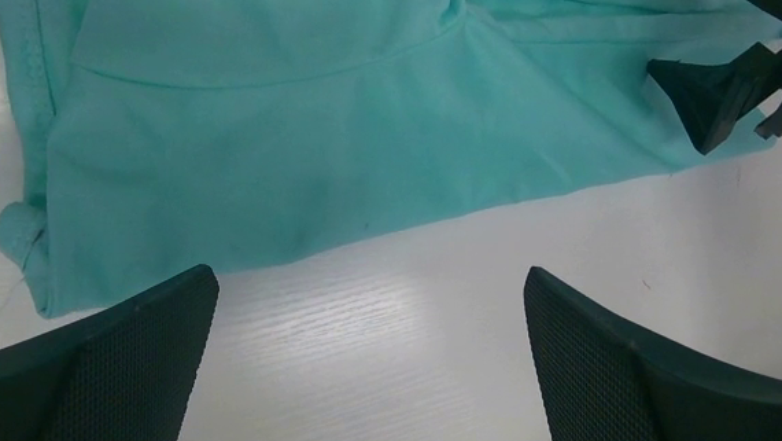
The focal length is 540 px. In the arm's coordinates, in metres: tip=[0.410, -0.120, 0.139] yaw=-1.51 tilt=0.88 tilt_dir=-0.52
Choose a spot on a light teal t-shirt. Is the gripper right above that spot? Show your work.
Light teal t-shirt: pixel (292, 85)
Going straight down, the gripper lands at: (238, 212)
Offset right in the image ~ 0.029 m
Offset up in the image ~ 0.056 m
Image right, in the arm's axes = (cos(yaw), sin(yaw)) = (cos(-1.51), sin(-1.51)) = (0.061, -0.998)
Image up, in the arm's axes = (-sin(yaw), cos(yaw)) = (0.998, 0.061)
Move = offset right * image right + offset up * image up = 0.029 * (0.061, -0.998) + 0.056 * (0.998, 0.061) = (0.058, -0.026) m
Target = tip + move = (0.410, -0.120) + (0.058, -0.026) = (0.468, -0.146) m
Distance to move = sqrt(0.058**2 + (-0.026)**2) = 0.064 m
Lined up (within 0.02 m)? 0.064 >= 0.02, so no
